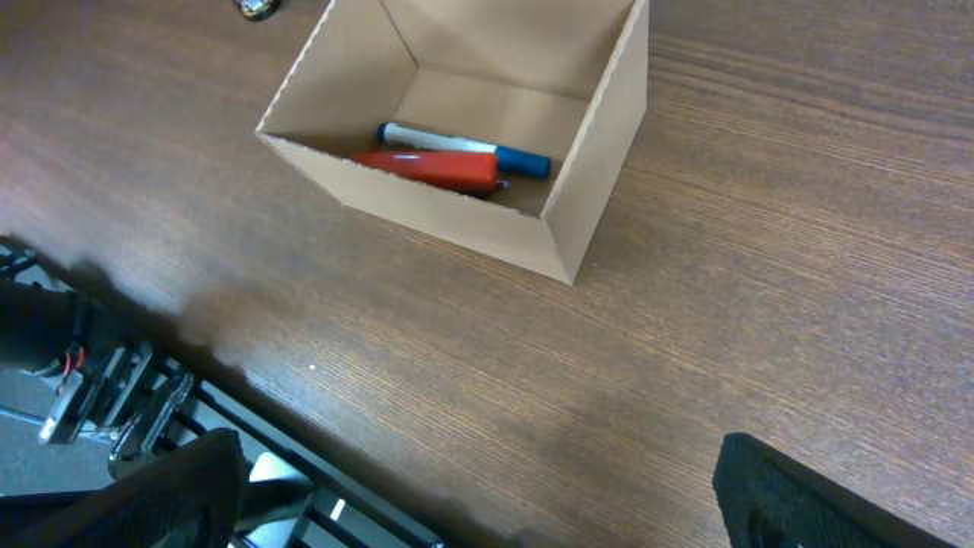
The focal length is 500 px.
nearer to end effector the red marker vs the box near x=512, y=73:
the red marker
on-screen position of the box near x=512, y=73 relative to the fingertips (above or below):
above
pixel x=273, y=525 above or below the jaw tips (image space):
below
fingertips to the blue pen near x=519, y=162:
267 mm
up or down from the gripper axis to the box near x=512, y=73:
up
